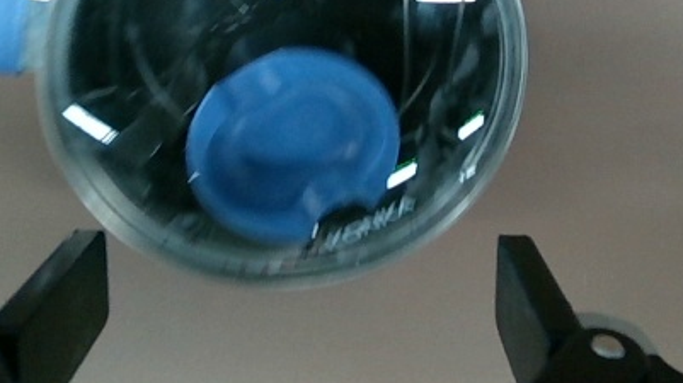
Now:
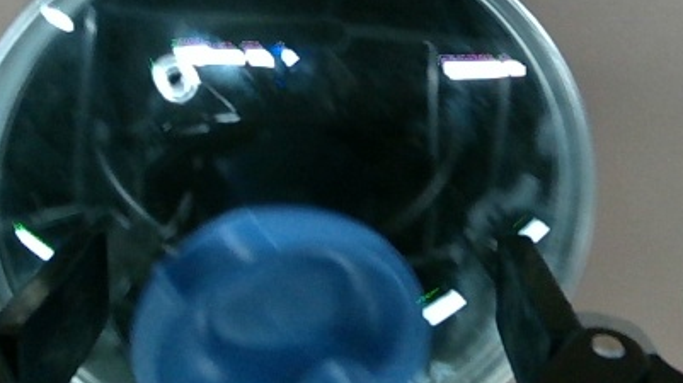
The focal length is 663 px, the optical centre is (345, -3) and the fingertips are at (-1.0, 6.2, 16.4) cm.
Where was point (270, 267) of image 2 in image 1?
[288, 94]
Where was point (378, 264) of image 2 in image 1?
[367, 96]
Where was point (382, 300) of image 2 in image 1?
[367, 127]
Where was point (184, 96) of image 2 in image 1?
out of view
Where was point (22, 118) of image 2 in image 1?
[85, 12]
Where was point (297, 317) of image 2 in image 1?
[304, 138]
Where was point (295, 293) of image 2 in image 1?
[304, 118]
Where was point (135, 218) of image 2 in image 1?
[159, 100]
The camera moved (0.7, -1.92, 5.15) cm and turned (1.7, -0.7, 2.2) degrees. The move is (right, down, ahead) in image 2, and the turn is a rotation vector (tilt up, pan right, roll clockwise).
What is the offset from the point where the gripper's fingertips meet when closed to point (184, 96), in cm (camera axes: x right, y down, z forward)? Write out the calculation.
Same point in image 1: out of view, so can't triangulate
Depth by eye ≈ 19.1 cm
Right of the camera = (x − centre x) × depth / focal length = (184 − 345) × 19.1 / 663 = -4.6 cm
Down from the camera = (y − centre y) × depth / focal length = (96 − (-3)) × 19.1 / 663 = 2.9 cm
Offset = (right, down, depth) − fingertips = (-4.6, 2.9, 19.1) − (-1.0, 6.2, 16.4) = (-3.6, -3.3, 2.7) cm
Would the fingertips close on that exact spot? no
